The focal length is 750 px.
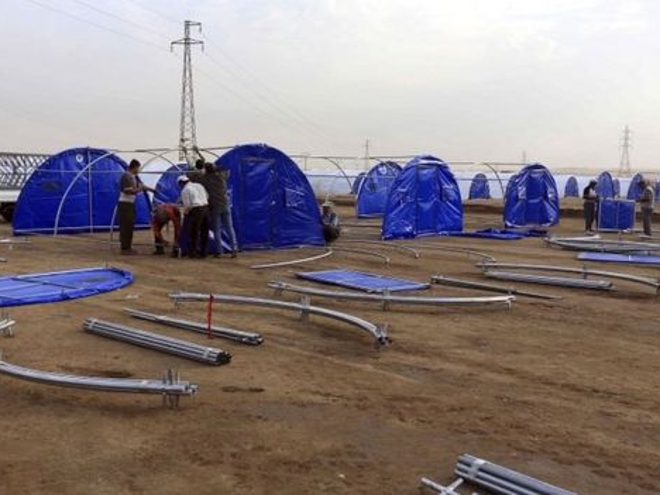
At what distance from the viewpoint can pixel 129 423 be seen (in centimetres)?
525

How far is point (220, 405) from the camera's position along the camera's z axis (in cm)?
570

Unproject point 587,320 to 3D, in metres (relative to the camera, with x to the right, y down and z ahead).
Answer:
(3.23, 0.92, 9.48)

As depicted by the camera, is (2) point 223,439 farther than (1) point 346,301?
No

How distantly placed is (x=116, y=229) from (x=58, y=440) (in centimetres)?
1761

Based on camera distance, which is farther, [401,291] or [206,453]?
[401,291]

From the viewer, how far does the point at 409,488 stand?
171 inches

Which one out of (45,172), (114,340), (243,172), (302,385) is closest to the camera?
(302,385)

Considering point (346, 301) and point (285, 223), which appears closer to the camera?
point (346, 301)

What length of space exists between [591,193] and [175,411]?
22.4m

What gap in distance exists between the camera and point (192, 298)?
9681mm

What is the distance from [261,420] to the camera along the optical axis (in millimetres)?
5408

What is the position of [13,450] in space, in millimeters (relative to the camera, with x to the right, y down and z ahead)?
(-2023, 1298, 4744)

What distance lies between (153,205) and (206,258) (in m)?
3.97

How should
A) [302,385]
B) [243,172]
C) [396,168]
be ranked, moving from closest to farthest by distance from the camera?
[302,385] < [243,172] < [396,168]

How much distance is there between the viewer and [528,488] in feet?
13.6

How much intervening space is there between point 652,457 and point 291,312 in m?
5.24

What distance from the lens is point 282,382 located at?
634 cm

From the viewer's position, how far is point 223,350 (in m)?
7.28

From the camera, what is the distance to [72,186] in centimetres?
2030

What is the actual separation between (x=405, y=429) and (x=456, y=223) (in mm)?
18337

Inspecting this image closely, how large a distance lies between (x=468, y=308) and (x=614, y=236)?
603 inches

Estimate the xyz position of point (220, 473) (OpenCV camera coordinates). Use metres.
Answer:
(-0.66, 1.36, 4.49)
